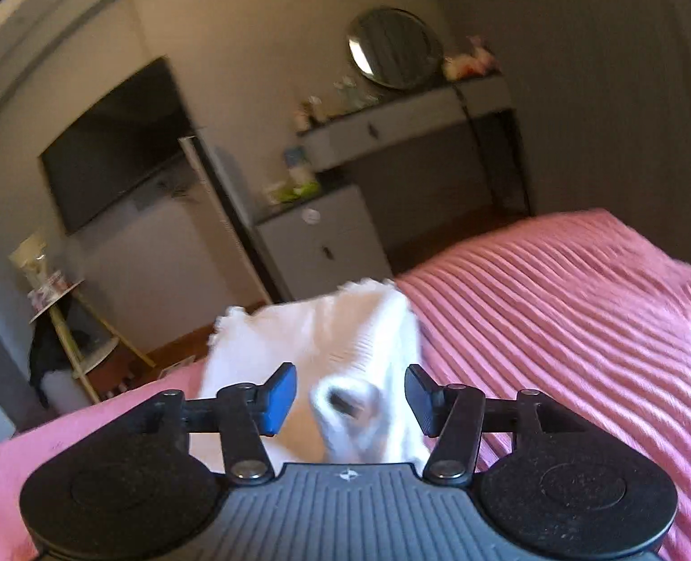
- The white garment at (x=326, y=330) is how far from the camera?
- Roughly 11.9 in.
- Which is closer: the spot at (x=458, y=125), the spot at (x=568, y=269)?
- It's the spot at (x=568, y=269).
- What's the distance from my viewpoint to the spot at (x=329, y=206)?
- Roughly 46.6 in from the viewpoint.
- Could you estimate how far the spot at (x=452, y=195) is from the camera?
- The spot at (x=452, y=195) sits about 64.6 in away.
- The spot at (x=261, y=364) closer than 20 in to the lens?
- yes
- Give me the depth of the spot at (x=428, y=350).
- About 10.4 in.
